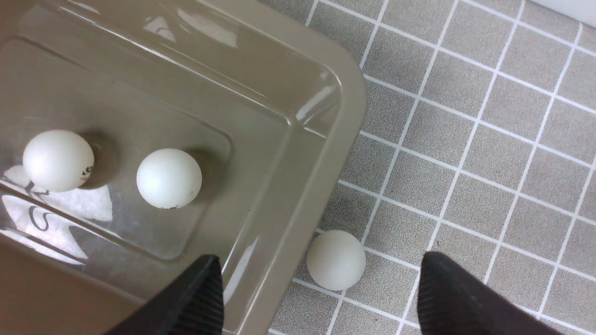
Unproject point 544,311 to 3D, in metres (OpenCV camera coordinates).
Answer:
(0.176, 0.101, 0.314)

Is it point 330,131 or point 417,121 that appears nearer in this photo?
point 330,131

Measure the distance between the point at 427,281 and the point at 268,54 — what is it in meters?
0.166

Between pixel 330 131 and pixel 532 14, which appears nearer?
pixel 330 131

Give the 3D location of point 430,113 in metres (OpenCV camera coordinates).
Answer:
(0.092, -0.046, 0.313)

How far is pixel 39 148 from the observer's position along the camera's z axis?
26.2 cm

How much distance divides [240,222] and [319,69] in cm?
13.3

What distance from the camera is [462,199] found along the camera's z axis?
31.3 centimetres

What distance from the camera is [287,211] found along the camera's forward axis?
0.232m

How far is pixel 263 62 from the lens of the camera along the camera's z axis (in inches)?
9.79

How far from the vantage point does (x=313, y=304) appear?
30.6 centimetres

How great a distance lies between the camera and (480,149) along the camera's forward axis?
12.38 inches

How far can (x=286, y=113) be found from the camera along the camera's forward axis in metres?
0.307

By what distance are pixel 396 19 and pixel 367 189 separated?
12.7 cm

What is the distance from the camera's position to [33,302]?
0.265 m

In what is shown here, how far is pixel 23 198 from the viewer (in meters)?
0.298

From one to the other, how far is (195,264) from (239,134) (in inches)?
8.28

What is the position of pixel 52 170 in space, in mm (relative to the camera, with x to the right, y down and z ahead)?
(-159, -3, 265)

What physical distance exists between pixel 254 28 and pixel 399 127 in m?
0.141

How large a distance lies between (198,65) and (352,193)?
0.466 ft
